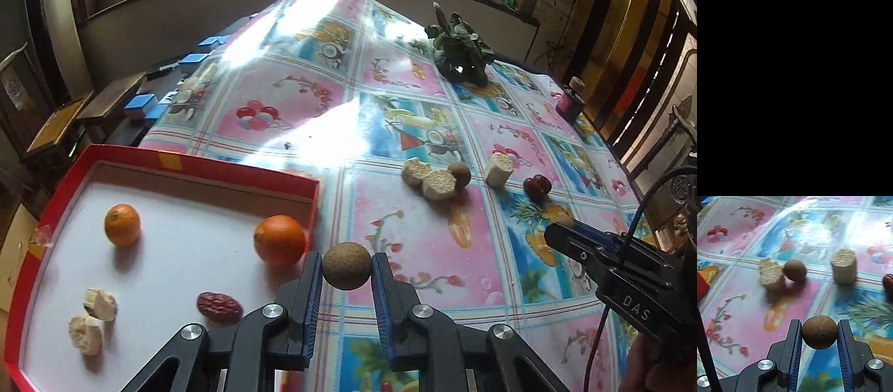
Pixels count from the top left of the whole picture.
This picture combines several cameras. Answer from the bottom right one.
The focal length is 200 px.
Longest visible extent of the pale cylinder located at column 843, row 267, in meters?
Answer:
approximately 0.037 m
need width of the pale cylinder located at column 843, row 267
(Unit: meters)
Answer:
approximately 0.024 m
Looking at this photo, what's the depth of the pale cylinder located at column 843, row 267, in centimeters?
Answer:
approximately 19.2 cm
